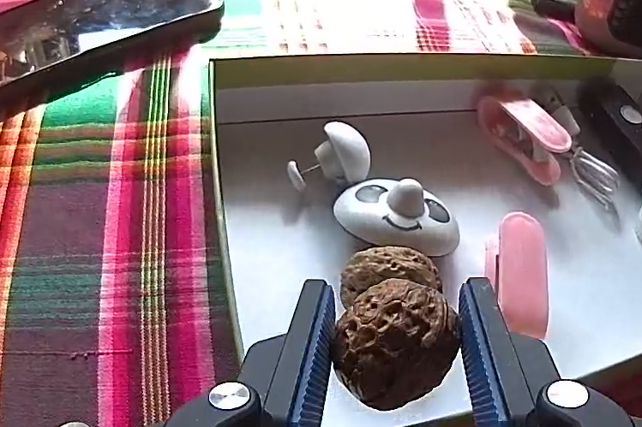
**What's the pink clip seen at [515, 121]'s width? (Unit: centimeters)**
2.6 centimeters

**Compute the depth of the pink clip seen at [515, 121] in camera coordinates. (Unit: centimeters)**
23.6 centimeters

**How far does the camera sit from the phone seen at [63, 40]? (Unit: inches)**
8.7 inches

